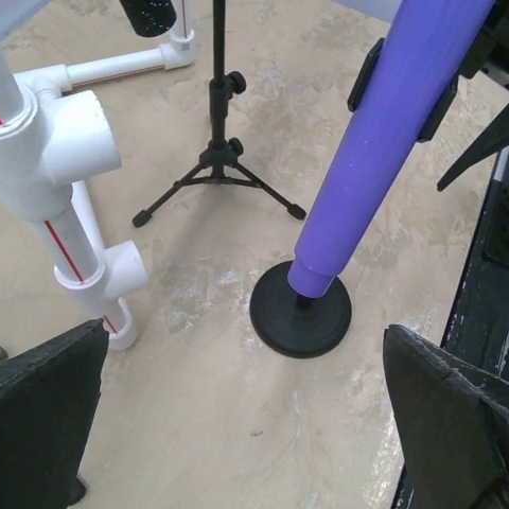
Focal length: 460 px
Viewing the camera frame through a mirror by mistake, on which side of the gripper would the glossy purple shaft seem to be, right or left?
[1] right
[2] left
2
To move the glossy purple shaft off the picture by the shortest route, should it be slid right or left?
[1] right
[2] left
1
